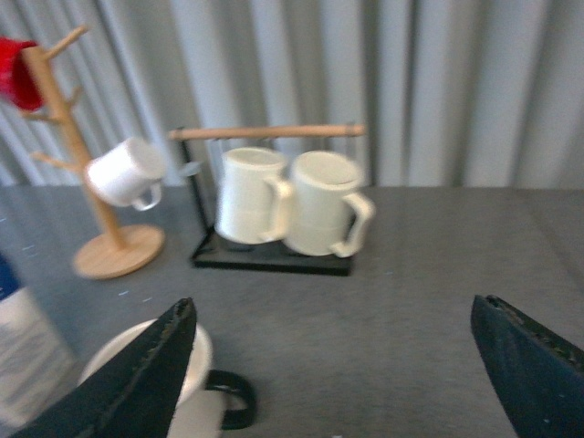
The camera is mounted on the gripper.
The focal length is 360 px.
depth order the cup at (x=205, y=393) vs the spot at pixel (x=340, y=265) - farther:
the spot at pixel (x=340, y=265)
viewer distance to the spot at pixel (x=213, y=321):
0.423 m
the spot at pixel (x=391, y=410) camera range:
0.314 m
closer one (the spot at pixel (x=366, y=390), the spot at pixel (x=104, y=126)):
the spot at pixel (x=366, y=390)
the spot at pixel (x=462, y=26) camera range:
0.508 m
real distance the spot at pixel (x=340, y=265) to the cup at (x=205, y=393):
0.240 m
